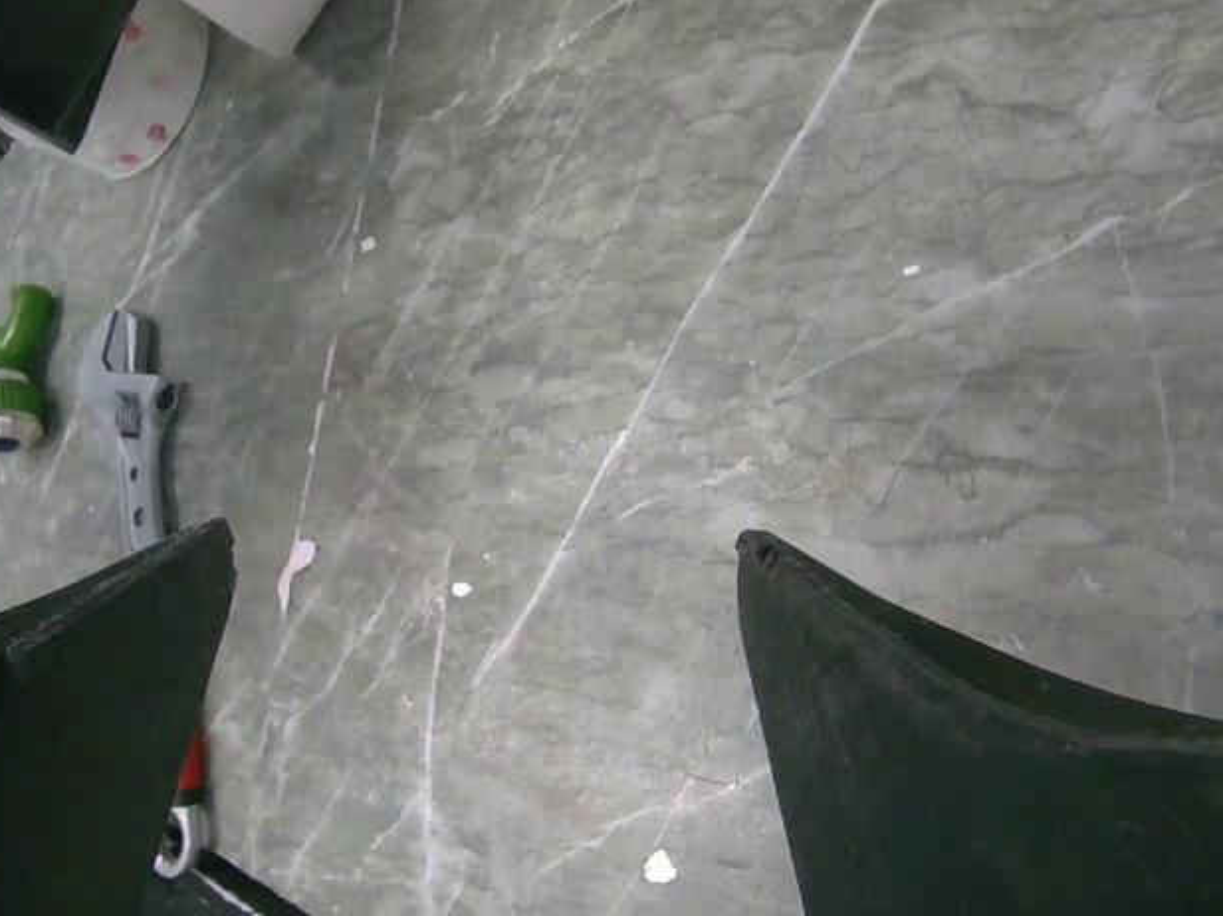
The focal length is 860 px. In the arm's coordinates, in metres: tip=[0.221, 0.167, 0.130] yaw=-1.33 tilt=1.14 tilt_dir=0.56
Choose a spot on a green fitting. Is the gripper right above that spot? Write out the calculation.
Green fitting: at (2, 349)
Where the gripper would land: (733, 561)
Error right in the picture ≈ -0.383 m
Error up in the picture ≈ 0.115 m
Picture right, in the arm's axes = (cos(yaw), sin(yaw)) = (cos(-1.33), sin(-1.33)) = (0.238, -0.971)
Picture up, in the arm's axes = (-sin(yaw), cos(yaw)) = (0.971, 0.238)
Move = error right · picture right + error up · picture up = -0.383 · (0.238, -0.971) + 0.115 · (0.971, 0.238) = (0.021, 0.399) m
Target = tip + move = (0.221, 0.167) + (0.021, 0.399) = (0.242, 0.566) m
Length of the move = √(0.021² + 0.399²) = 0.400 m
Lined up (within 0.02 m)? 0.400 ≥ 0.02, so no
